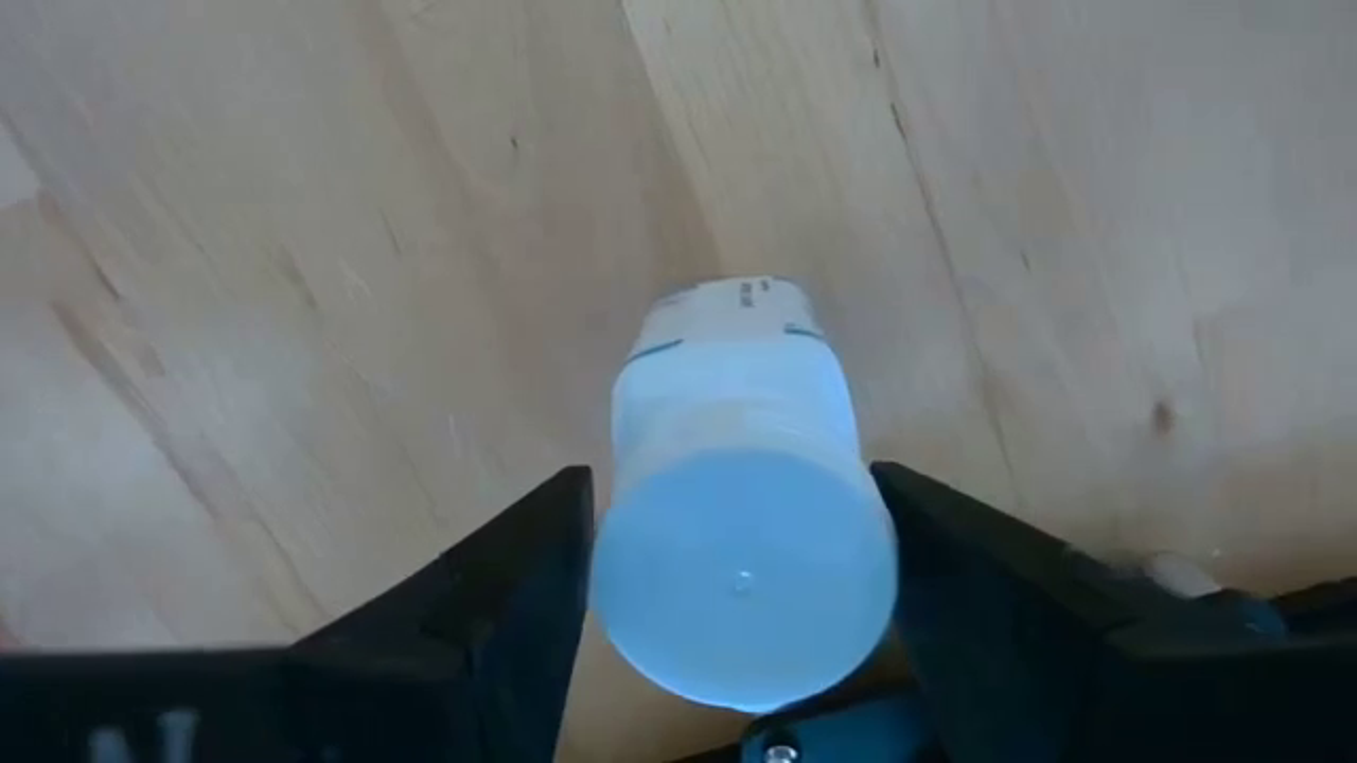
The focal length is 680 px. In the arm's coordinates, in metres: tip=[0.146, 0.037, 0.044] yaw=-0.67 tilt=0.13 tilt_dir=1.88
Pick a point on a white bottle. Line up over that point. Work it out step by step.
White bottle: at (741, 528)
Going straight down, the gripper lands at: (737, 495)
Gap right in the image ~ 0.000 m
Gap up in the image ~ 0.008 m (measured parallel to the ground, though from here the point appears below the landing spot)
Image right, in the arm's axes = (cos(yaw), sin(yaw)) = (cos(-0.67), sin(-0.67)) = (0.784, -0.621)
Image up, in the arm's axes = (-sin(yaw), cos(yaw)) = (0.621, 0.784)
Move = gap right * image right + gap up * image up = 0.000 * (0.784, -0.621) + 0.008 * (0.621, 0.784) = (0.005, 0.006) m
New position = tip + move = (0.146, 0.037) + (0.005, 0.006) = (0.151, 0.043) m
Length of the move = sqrt(0.005**2 + 0.006**2) = 0.008 m
Already lined up (within 0.02 m)? 0.008 < 0.02, so yes
